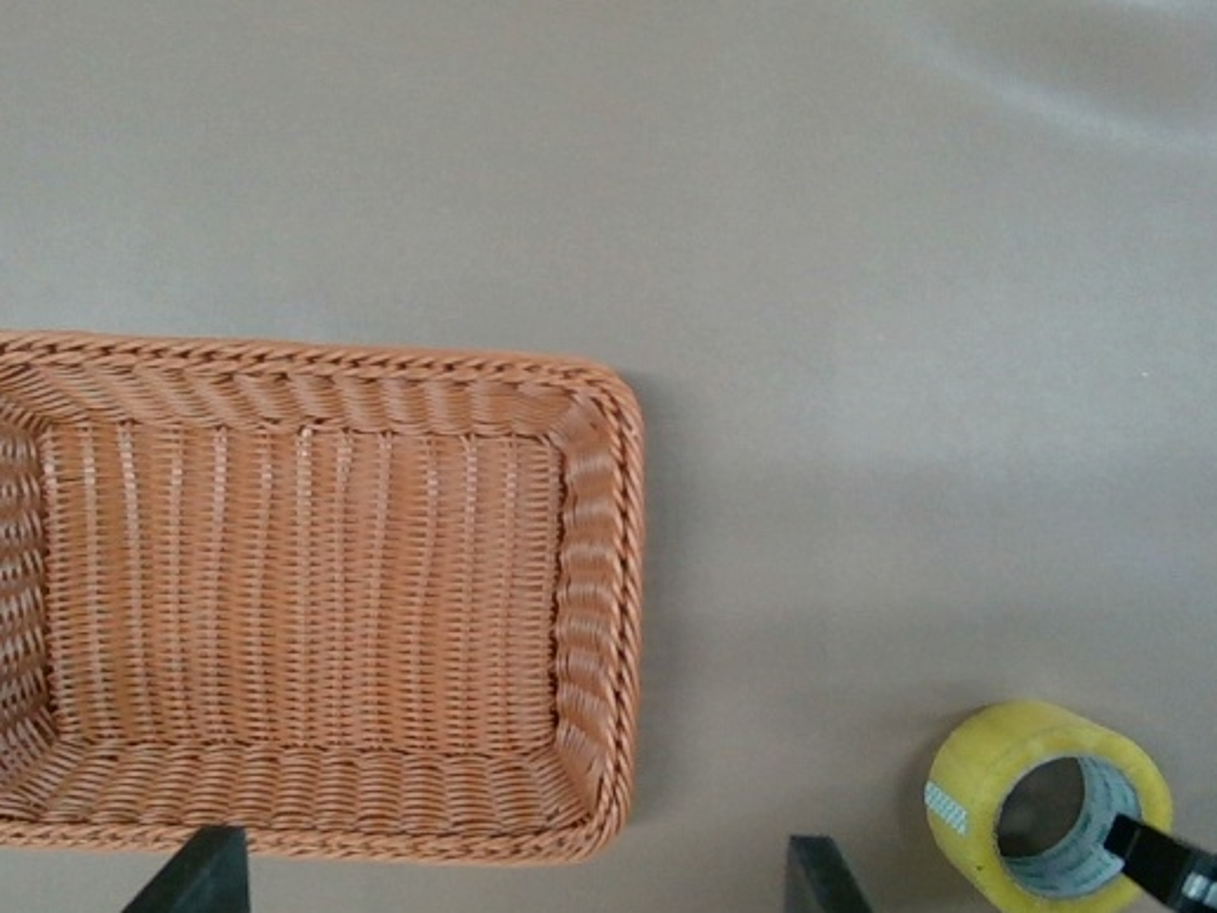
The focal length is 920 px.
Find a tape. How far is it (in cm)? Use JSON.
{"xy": [1064, 888], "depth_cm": 48.7}
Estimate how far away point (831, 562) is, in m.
0.503
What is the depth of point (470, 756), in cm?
50.2
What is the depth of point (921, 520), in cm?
50.2
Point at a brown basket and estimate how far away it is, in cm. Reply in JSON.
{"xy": [310, 598], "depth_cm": 49.0}
